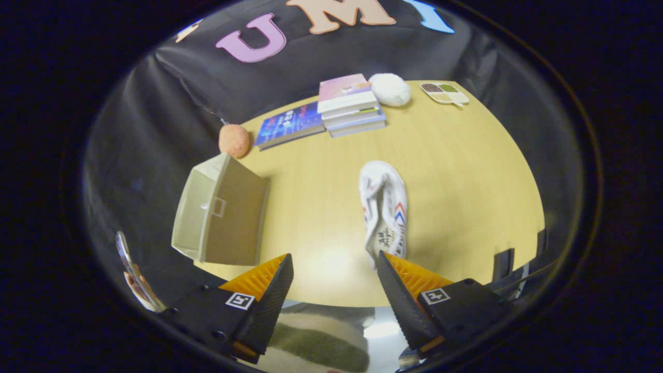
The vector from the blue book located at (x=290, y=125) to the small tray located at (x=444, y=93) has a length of 560 mm.
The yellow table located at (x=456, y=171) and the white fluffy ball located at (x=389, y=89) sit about 315 mm from each other.
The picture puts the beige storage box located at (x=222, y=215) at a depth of 303 mm.
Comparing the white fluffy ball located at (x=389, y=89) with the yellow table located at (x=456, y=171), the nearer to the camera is the yellow table.
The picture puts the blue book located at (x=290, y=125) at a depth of 511 mm.
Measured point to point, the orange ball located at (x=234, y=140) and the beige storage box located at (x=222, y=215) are 385 mm apart.
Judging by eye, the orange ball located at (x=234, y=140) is 530 mm from the camera.
